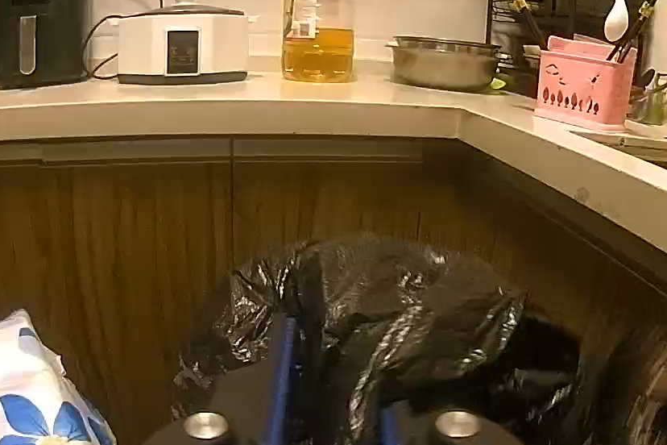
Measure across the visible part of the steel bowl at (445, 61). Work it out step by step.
Real span ≈ 23.8 cm
Edge pixels: (392, 58), (495, 70)
Span in pixels = √((495 − 392)² + (70 − 58)²) = 104 px
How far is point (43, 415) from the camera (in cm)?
28.2
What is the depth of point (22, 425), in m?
0.268
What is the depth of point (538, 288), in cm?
56.9
